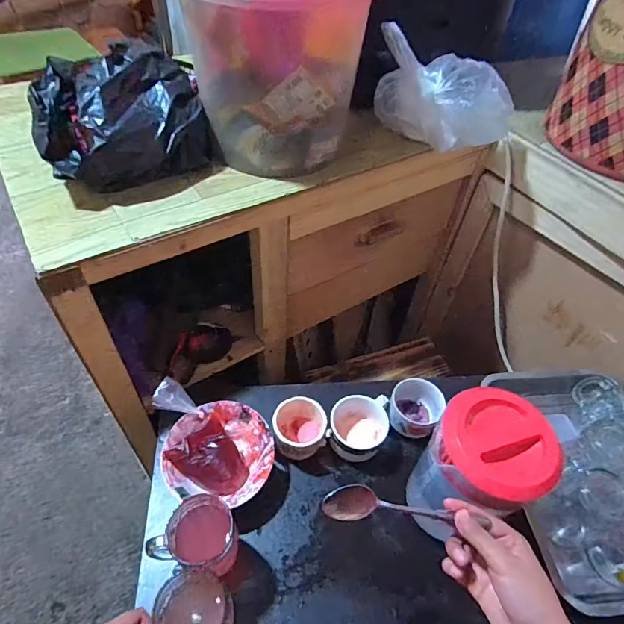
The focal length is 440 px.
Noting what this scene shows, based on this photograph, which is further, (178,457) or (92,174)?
(178,457)

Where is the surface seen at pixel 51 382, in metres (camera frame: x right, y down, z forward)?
(-0.958, 0.260, 1.614)

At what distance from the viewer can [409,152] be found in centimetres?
74.5

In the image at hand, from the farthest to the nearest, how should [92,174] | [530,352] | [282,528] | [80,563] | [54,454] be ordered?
[54,454], [80,563], [530,352], [282,528], [92,174]

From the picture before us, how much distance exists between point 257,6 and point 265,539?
2.191 feet

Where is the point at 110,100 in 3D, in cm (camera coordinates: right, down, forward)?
(-25.6, -26.9, 55.7)

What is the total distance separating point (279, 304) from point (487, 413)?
419mm

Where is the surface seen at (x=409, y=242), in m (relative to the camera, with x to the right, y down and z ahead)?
(0.227, -0.163, 1.023)

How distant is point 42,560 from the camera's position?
126.7cm

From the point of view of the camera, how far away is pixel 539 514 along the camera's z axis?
64.1 centimetres

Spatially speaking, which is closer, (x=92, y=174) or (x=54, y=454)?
(x=92, y=174)

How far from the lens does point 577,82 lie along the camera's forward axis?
0.70m

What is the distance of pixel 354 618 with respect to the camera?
56.2 centimetres

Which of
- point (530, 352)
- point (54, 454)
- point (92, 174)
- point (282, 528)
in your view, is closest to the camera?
point (92, 174)

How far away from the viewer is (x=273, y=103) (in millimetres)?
565

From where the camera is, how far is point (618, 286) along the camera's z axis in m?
0.76

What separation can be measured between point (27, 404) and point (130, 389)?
44.53 inches

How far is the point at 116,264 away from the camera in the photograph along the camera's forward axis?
54.2 centimetres

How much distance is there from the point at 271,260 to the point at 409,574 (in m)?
0.49

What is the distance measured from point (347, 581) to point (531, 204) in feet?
2.31

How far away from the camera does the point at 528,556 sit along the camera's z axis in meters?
0.40

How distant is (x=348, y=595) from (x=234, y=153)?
0.63m

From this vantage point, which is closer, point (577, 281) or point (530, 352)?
point (577, 281)
